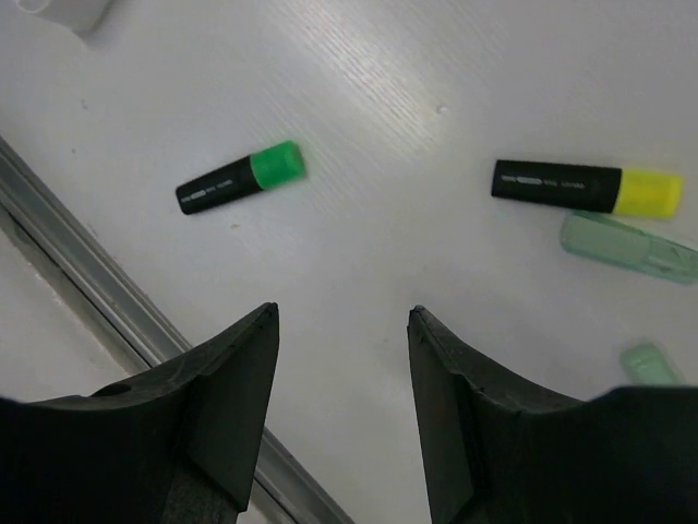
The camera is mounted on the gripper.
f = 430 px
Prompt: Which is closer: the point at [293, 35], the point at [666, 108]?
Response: point at [666, 108]

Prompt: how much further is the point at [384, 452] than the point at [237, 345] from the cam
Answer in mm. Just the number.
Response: 237

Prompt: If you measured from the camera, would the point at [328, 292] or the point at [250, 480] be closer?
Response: point at [250, 480]

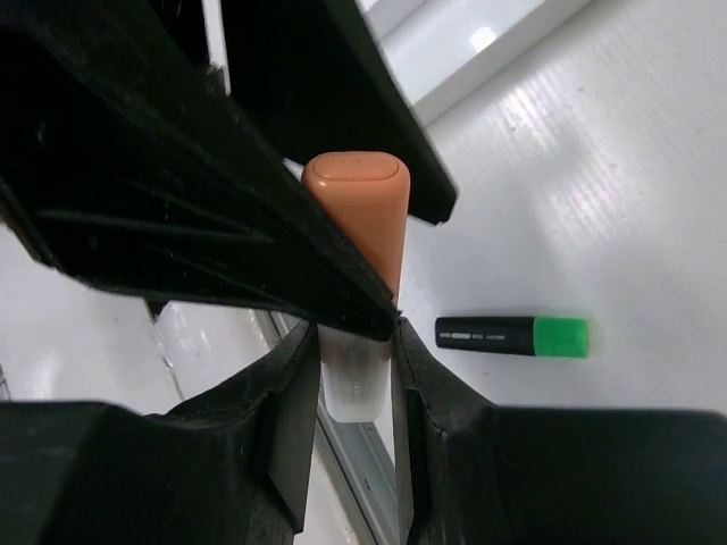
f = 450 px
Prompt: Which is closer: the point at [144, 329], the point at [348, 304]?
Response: point at [348, 304]

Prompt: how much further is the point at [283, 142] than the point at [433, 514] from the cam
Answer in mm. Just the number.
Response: 78

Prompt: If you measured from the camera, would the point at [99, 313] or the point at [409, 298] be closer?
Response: point at [409, 298]

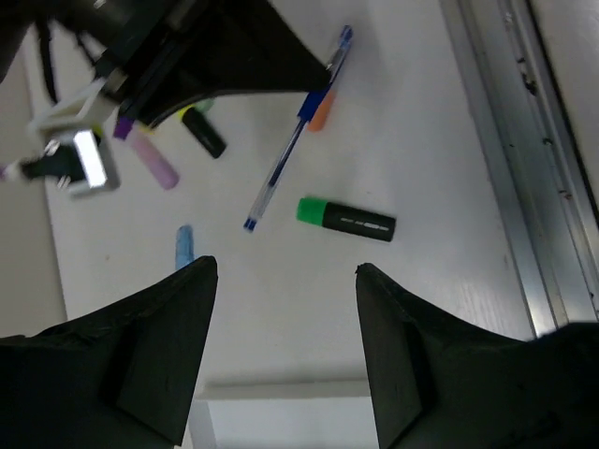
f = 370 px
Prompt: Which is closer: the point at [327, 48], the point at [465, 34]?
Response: point at [465, 34]

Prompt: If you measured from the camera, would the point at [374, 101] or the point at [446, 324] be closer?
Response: point at [446, 324]

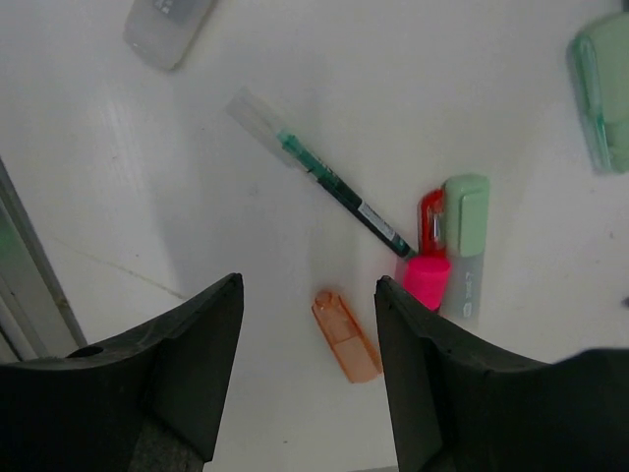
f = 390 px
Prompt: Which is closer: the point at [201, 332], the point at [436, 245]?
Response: point at [201, 332]

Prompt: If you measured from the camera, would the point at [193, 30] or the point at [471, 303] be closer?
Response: point at [193, 30]

